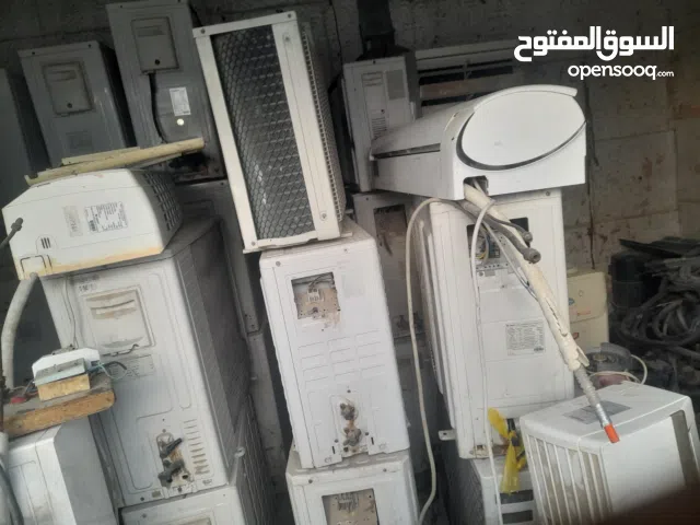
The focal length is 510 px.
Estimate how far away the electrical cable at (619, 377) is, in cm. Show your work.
Opposite edges: (591, 380), (636, 376)
Physical span: about 11.6 cm
Apparent span = sqrt((636 - 591)^2 + (380 - 376)^2) = 45 px
Depth = focal length * physical span / apparent span = 510 * 11.6 / 45 = 131.5 cm
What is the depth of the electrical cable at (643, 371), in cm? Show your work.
Opposite edges: (634, 354), (643, 384)
Physical span: about 8.2 cm
Apparent span = sqrt((643 - 634)^2 + (384 - 354)^2) = 31 px
Depth = focal length * physical span / apparent span = 510 * 8.2 / 31 = 134.9 cm
